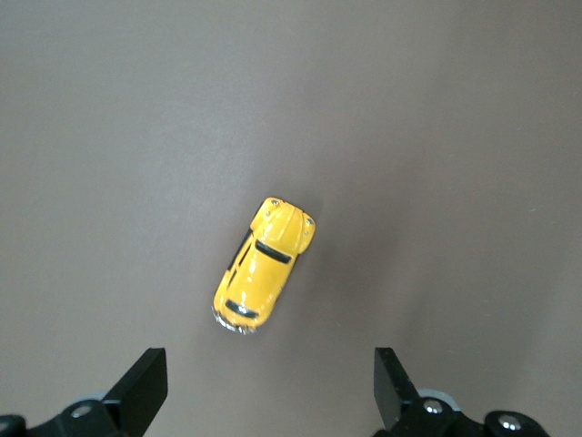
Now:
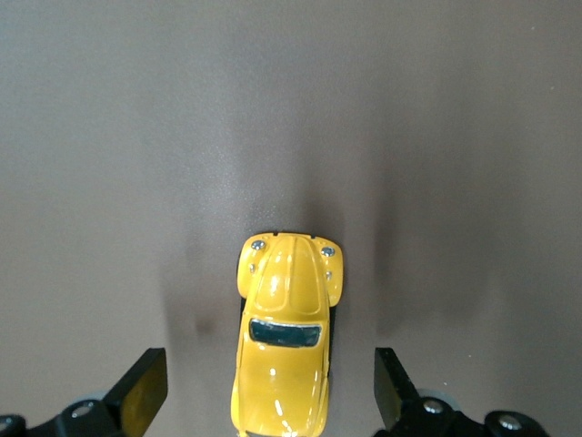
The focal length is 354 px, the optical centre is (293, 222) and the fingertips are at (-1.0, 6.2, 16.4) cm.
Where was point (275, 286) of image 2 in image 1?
[275, 227]
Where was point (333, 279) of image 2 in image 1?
[306, 237]
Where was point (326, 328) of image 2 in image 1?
[293, 259]
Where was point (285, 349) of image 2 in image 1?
[271, 259]
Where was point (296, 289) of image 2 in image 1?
[286, 234]
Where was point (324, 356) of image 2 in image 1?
[287, 273]
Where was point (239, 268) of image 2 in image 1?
[258, 211]
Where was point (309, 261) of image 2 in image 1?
[298, 223]
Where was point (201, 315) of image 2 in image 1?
[216, 233]
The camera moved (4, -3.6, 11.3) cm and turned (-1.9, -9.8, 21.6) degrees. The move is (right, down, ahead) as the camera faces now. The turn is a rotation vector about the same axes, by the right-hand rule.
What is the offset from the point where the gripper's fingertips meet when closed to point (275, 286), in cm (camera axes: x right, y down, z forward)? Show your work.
In image 1: (275, 227)
Lens distortion: small
Without the rotation = (275, 227) rotated by (1.9, 9.8, -21.6) degrees = (335, 210)
Shift in y = 210 - 286 = -76 px
Pixels from centre = 210 - 222 = -12 px
Depth = (focal length * move down - pixels from centre * move ahead) / shift = (354 * (-3.6) - (-12) * 11.3) / (-76) = (-1274.4 - (-135.6)) / (-76) = -1138.8 / (-76) = 15.0 cm
Right of the camera = (x - centre x) * depth / focal length = (275 - 293) * 15.0 / 354 = -0.8 cm
Down from the camera = (y - centre y) * depth / focal length = (286 - 222) * 15.0 / 354 = 2.7 cm
Offset = (right, down, depth) - fingertips = (-0.8, 2.7, 15.0) - (-1.0, 6.2, 16.4) = (0.2, -3.5, -1.4) cm
If I closed now, would that point be between the fingertips? no
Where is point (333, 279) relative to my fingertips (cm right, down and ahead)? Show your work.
In image 1: (306, 237)
Lens distortion: small
Without the rotation = (306, 237) rotated by (1.9, 9.8, -21.6) degrees = (369, 208)
Shift in y = 208 - 279 = -71 px
Pixels from centre = 208 - 222 = -14 px
Depth = (focal length * move down - pixels from centre * move ahead) / shift = (354 * (-3.6) - (-14) * 11.3) / (-71) = (-1274.4 - (-158.2)) / (-71) = -1116.2 / (-71) = 15.7 cm
Right of the camera = (x - centre x) * depth / focal length = (333 - 293) * 15.7 / 354 = 1.8 cm
Down from the camera = (y - centre y) * depth / focal length = (279 - 222) * 15.7 / 354 = 2.5 cm
Offset = (right, down, depth) - fingertips = (1.8, 2.5, 15.7) - (-1.0, 6.2, 16.4) = (2.8, -3.7, -0.7) cm
If I closed now, would that point be between the fingertips? no
